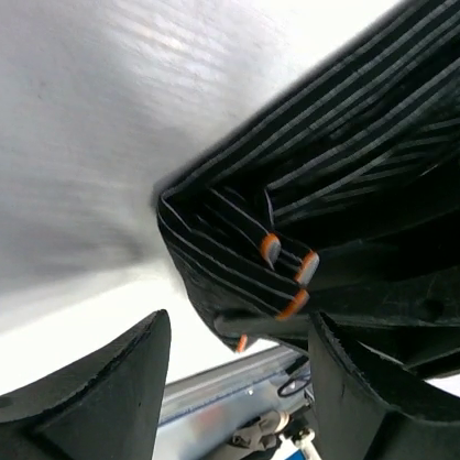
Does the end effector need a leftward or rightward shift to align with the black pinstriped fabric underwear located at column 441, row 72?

Right.

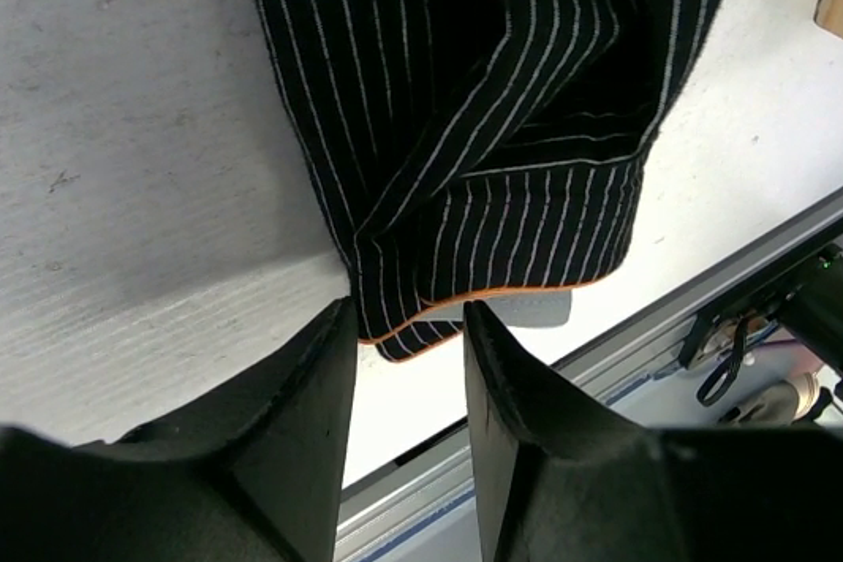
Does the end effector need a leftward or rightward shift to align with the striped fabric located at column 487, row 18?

Right.

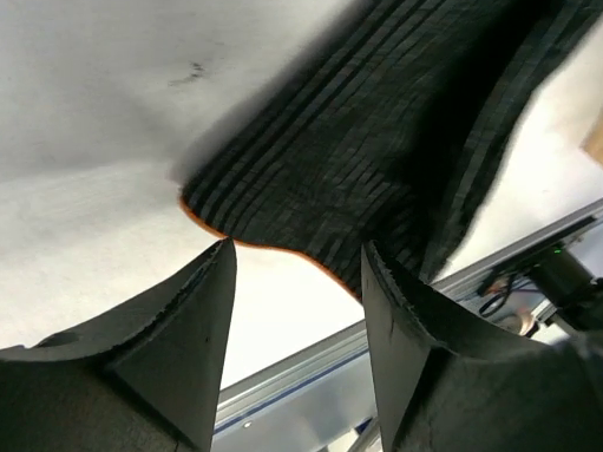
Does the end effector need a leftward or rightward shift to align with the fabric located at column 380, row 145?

Right.

